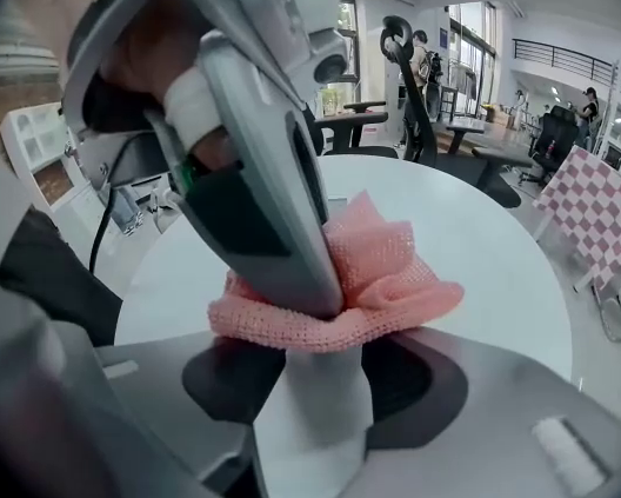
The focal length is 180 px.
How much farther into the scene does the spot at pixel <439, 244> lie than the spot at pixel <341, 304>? Approximately 7.1 cm.
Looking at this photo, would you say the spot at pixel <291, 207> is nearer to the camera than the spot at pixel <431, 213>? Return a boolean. True
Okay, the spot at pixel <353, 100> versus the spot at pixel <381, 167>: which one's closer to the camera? The spot at pixel <381, 167>.
